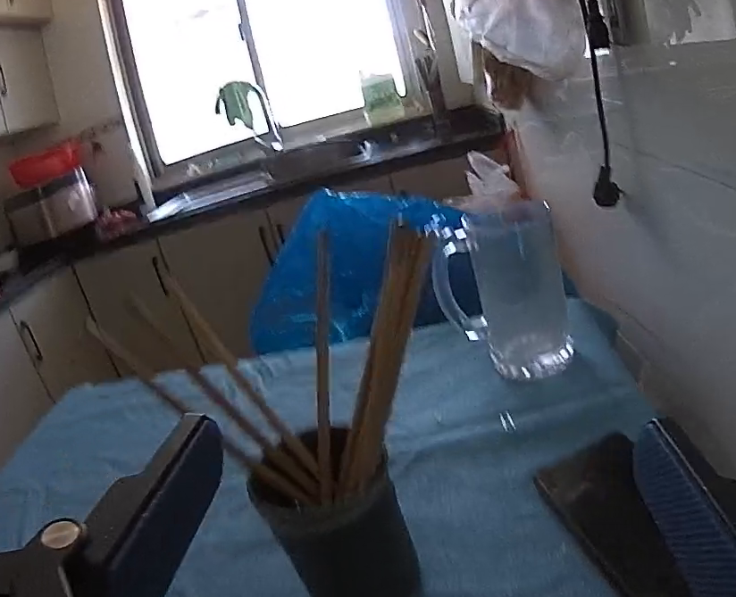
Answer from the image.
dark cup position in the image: 349,551
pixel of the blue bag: 342,265
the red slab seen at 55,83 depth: No red slab in view
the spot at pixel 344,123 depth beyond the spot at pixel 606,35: 1.535 meters
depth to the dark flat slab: 0.297 meters
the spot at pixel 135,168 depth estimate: 1.957 meters
